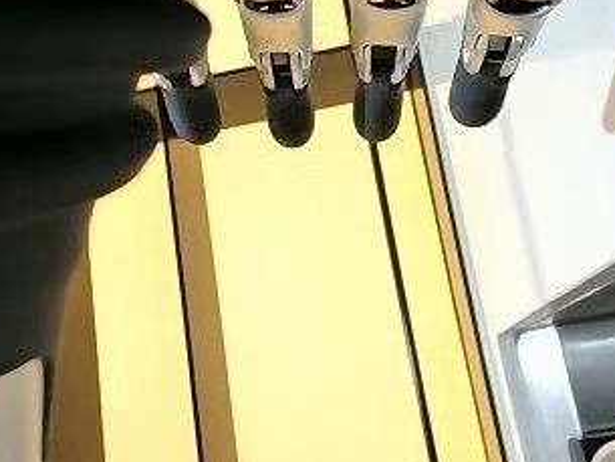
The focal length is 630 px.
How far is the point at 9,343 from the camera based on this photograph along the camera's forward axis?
65mm

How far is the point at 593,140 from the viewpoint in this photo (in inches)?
9.61

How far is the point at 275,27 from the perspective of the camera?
0.479 feet

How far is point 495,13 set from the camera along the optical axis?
0.399ft

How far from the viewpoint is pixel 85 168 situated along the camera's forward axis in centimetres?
6.1

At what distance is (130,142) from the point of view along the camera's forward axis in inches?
2.59

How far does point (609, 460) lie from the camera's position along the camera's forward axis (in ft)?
0.851

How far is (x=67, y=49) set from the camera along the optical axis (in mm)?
55

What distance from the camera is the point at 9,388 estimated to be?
0.221 ft

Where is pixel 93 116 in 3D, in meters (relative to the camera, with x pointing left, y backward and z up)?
(0.020, -0.061, 0.011)
